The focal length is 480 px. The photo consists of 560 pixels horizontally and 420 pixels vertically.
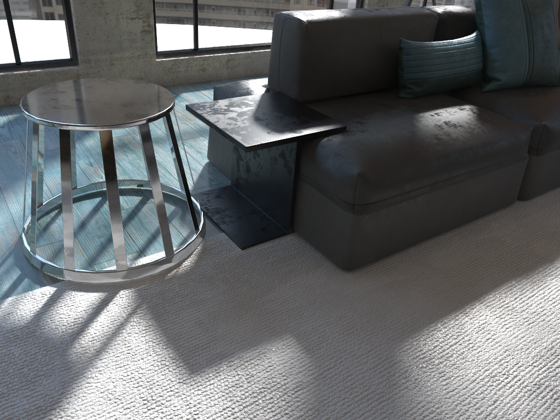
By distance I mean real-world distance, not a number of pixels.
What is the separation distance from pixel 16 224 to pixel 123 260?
534mm

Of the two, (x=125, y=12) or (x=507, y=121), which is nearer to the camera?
(x=507, y=121)

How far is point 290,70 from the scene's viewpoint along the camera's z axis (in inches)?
74.1

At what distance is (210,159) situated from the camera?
221 centimetres

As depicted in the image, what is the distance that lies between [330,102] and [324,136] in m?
0.37

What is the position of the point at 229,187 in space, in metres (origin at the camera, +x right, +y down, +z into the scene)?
(-0.21, -0.10, 2.04)

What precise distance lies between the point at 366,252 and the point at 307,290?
0.80ft

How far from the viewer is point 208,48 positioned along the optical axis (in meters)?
3.32

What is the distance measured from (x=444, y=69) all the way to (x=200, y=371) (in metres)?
1.57

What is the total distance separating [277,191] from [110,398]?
89 centimetres

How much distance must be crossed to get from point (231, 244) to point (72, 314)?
0.56 m

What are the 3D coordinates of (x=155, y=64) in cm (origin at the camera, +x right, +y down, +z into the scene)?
(-79, -92, 308)

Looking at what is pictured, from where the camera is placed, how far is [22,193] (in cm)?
190

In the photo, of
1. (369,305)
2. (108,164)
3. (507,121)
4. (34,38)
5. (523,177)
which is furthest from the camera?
(34,38)

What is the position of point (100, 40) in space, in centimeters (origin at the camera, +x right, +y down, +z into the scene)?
(-105, -99, 283)

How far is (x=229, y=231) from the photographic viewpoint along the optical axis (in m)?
1.75

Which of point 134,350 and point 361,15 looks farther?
point 361,15

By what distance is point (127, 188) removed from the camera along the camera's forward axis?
199cm

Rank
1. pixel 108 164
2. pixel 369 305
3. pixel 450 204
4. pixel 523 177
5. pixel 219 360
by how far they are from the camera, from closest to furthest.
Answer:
pixel 219 360 < pixel 108 164 < pixel 369 305 < pixel 450 204 < pixel 523 177

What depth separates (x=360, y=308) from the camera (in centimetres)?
146

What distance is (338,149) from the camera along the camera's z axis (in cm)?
156

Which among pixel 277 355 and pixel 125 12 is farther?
pixel 125 12

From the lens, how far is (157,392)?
1.16m
